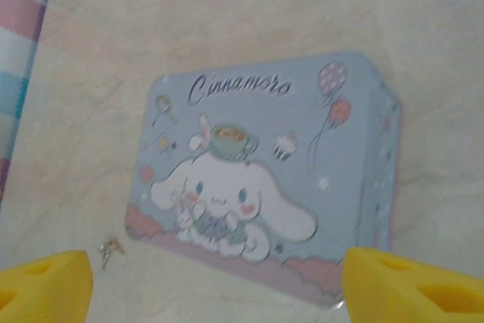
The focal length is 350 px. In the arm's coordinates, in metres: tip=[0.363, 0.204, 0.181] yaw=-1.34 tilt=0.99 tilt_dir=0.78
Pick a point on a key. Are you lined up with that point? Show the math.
Key: at (110, 252)
Spot straight below the gripper: (383, 258)
Gap right in the picture ≈ -0.291 m
Gap up in the picture ≈ 0.009 m
Picture right, in the arm's axes = (cos(yaw), sin(yaw)) = (cos(-1.34), sin(-1.34)) = (0.229, -0.973)
Picture up, in the arm's axes = (-sin(yaw), cos(yaw)) = (0.973, 0.229)
Move = gap right · picture right + gap up · picture up = -0.291 · (0.229, -0.973) + 0.009 · (0.973, 0.229) = (-0.058, 0.285) m
Target = tip + move = (0.363, 0.204) + (-0.058, 0.285) = (0.305, 0.489) m
Distance to move = √((-0.058)² + 0.285²) = 0.291 m
Lined up (within 0.02 m)? 0.291 ≥ 0.02, so no
